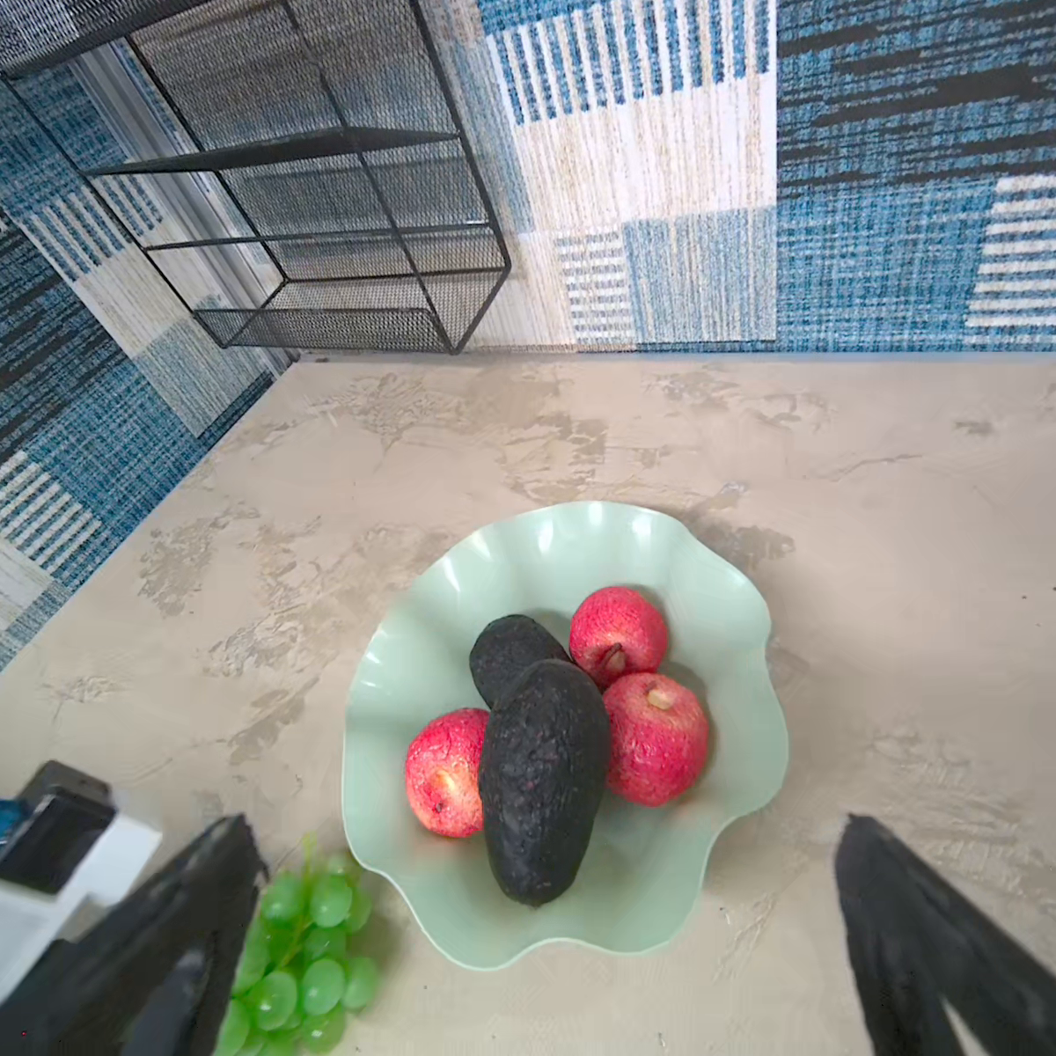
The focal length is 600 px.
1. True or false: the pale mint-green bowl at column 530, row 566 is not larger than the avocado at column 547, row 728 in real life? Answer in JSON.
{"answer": "false"}
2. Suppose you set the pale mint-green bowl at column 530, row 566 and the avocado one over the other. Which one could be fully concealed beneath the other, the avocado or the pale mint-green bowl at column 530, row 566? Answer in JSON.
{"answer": "the avocado"}
